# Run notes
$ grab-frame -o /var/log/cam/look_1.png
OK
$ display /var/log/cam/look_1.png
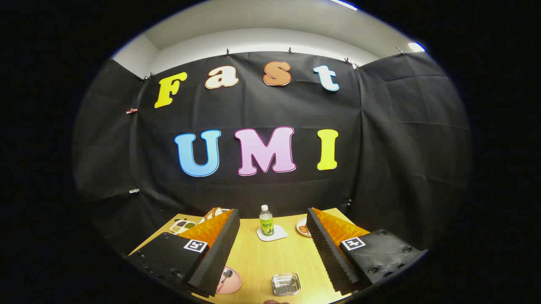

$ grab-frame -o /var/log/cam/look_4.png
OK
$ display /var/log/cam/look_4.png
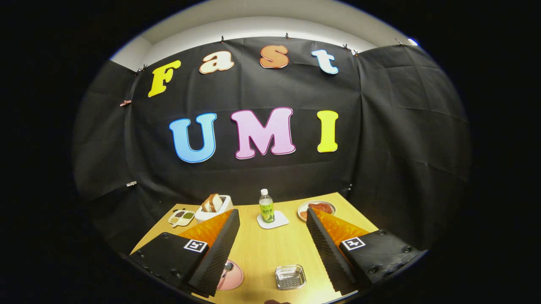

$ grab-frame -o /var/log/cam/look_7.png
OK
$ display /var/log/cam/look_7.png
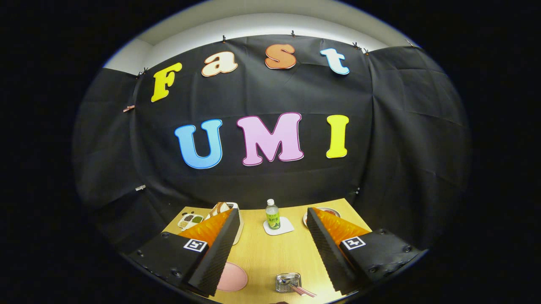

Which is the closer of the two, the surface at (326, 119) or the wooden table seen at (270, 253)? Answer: The wooden table seen at (270, 253).
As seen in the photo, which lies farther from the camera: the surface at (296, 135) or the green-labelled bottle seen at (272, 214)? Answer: The surface at (296, 135), I'd say.
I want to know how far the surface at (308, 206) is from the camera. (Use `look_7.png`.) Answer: Close to 79.4 centimetres.
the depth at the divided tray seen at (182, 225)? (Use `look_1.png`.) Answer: Roughly 61.9 centimetres.
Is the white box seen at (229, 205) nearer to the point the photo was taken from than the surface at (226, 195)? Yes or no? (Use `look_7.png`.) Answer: Yes.
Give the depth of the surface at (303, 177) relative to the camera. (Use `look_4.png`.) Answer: I'd say 88.2 centimetres.
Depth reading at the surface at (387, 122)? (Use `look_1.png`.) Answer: 67.2 centimetres or so.
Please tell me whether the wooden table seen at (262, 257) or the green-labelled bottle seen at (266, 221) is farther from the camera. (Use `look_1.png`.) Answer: The green-labelled bottle, by depth.
